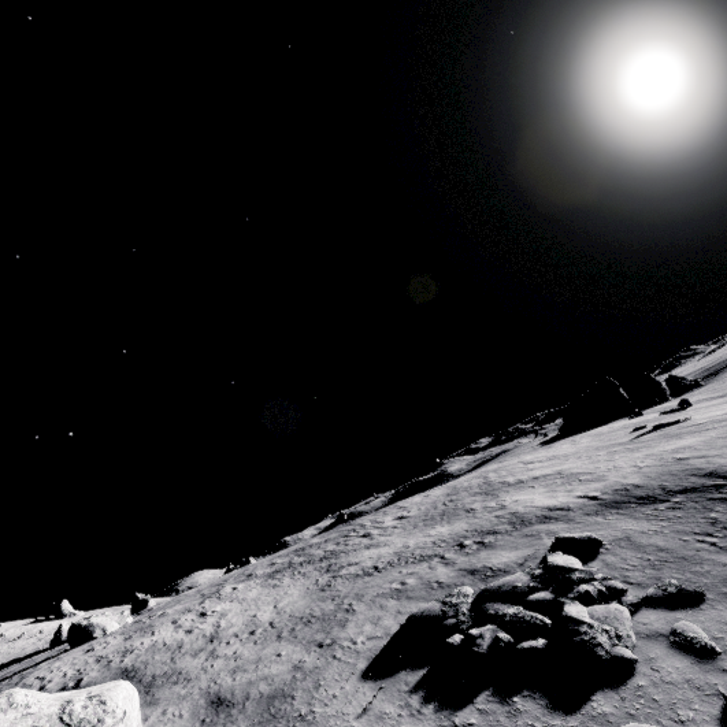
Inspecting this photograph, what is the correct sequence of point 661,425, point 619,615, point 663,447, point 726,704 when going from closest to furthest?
1. point 726,704
2. point 619,615
3. point 663,447
4. point 661,425

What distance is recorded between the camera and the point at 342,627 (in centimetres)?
1273

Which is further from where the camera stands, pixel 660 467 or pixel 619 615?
pixel 660 467

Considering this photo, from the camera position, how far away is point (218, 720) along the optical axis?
32.7 feet

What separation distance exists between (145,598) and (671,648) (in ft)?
193

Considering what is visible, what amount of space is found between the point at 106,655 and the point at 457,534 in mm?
15035

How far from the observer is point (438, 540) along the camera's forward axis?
19.7m

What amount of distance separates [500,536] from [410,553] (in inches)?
164

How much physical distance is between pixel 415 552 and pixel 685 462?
1207cm

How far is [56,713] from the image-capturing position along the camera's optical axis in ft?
22.6

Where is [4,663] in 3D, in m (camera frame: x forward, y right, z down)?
(44.94, -35.84, 29.95)

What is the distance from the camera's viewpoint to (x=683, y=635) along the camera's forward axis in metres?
8.43

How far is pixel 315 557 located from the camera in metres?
25.3

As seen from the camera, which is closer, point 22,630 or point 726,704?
point 726,704

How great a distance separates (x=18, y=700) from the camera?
6.64 m

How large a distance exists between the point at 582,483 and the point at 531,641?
45.0 ft

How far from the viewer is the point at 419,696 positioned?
8809 millimetres

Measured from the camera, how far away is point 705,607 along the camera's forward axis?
9.20m

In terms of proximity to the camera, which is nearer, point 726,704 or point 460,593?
point 726,704

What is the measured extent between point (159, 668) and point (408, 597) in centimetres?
833

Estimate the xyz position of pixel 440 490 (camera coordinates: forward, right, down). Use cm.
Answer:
(3695, 636, 1060)

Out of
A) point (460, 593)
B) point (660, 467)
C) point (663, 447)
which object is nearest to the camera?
point (460, 593)

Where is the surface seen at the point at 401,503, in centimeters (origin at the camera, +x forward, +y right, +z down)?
(3888, 333, 1222)
